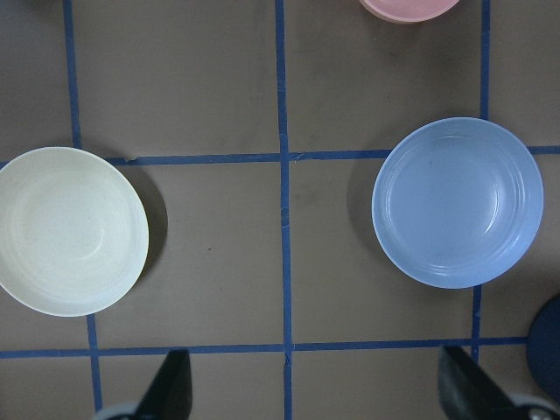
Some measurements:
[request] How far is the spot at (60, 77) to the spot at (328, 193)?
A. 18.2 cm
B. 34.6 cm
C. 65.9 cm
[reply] B
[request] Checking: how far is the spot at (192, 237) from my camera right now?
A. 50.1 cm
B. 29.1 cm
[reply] A
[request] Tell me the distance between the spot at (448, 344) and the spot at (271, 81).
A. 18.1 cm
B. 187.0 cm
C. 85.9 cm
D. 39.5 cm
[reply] D
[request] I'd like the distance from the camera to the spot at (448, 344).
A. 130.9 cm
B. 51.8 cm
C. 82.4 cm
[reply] B
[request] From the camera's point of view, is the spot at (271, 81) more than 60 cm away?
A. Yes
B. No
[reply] B
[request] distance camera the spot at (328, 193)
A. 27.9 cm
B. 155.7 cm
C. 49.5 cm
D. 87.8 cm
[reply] C
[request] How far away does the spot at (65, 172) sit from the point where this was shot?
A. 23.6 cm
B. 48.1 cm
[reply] B
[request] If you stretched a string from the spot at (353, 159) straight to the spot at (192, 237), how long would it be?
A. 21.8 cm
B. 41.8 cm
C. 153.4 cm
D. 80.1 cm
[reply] A
